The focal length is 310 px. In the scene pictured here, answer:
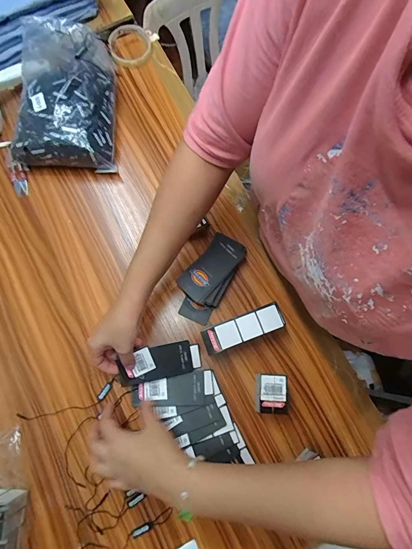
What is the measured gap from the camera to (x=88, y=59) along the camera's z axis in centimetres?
55.1

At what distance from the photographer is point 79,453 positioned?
45.1 cm

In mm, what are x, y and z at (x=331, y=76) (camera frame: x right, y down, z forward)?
(84, -132, 209)

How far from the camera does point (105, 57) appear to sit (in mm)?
575

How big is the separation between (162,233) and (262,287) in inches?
8.37

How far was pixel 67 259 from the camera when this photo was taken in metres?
0.523

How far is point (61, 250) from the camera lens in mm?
527

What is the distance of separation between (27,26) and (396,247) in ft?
2.307

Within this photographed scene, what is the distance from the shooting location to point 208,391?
0.473 meters

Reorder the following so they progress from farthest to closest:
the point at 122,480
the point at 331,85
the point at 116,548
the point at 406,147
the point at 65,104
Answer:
the point at 65,104, the point at 116,548, the point at 122,480, the point at 331,85, the point at 406,147

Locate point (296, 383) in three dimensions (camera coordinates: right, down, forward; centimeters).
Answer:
(13.9, 16.8, 48.3)

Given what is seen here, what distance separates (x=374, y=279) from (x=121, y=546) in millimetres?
482

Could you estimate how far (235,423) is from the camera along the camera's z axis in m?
0.465

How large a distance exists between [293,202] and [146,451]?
0.301 metres

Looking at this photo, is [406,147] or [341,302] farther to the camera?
[341,302]

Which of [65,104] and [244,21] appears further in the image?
[65,104]

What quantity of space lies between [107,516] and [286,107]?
1.782ft

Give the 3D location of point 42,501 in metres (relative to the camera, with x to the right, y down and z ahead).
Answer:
(-0.230, 0.319, 0.439)

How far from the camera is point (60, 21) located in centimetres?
56.7

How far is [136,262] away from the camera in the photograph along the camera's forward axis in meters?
0.389

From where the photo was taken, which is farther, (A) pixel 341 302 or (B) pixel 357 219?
(A) pixel 341 302

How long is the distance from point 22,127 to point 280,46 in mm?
448

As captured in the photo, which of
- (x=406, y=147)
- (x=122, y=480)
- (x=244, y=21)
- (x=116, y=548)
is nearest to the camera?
(x=406, y=147)
